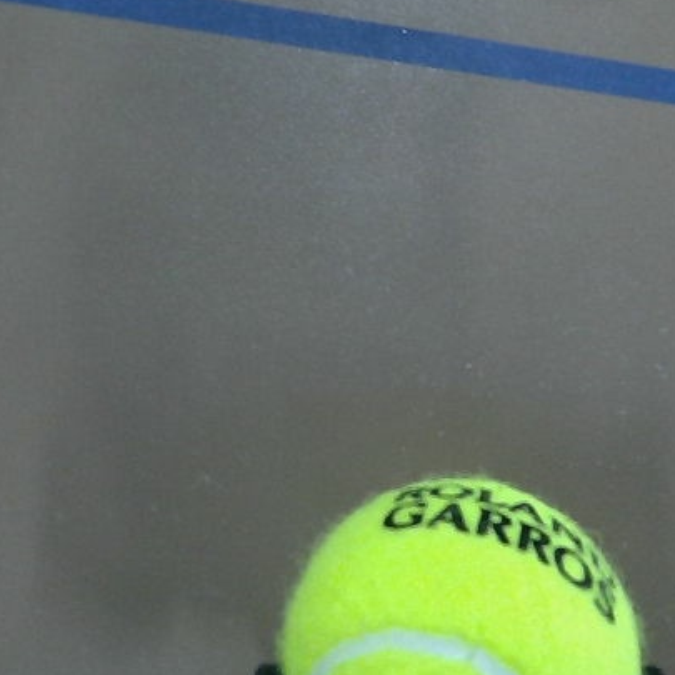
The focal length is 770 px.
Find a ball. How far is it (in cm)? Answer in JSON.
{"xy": [455, 577], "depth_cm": 12.3}
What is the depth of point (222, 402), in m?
0.18
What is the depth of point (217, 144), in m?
0.20
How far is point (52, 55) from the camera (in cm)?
19.5
